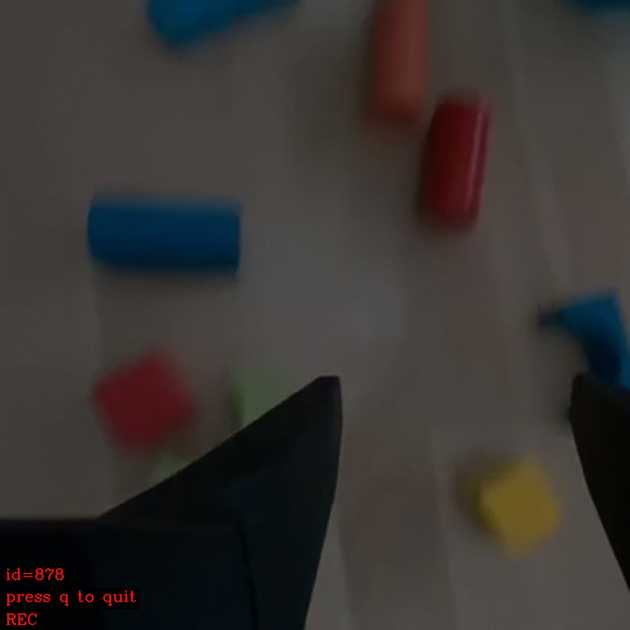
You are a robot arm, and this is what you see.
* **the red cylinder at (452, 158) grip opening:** 3.2 centimetres.
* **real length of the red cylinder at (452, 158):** 6.8 centimetres.
